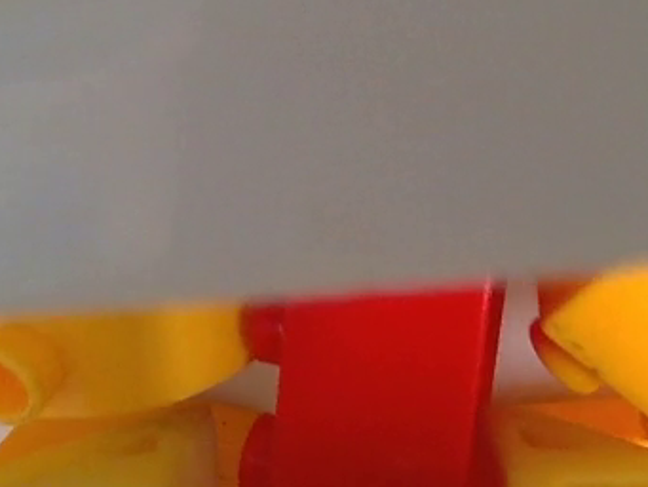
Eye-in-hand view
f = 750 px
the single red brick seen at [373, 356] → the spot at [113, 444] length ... 3.0cm.
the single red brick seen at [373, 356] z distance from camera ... 7.4cm.
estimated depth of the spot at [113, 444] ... 8.2cm.
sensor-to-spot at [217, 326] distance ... 7.9cm.
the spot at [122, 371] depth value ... 7.7cm.
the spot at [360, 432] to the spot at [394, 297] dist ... 1.3cm.
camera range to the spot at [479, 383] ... 7.4cm.
